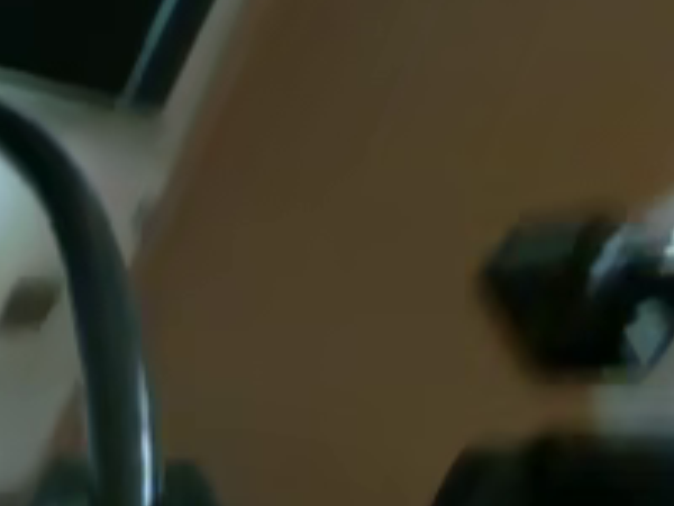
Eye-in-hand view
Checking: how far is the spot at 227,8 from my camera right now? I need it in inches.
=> 41.7 inches.
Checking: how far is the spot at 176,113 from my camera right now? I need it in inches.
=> 42.6 inches.
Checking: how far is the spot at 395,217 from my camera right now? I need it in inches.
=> 39.5 inches.
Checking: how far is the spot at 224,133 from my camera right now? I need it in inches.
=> 41.9 inches.
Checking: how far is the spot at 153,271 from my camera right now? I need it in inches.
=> 43.0 inches.
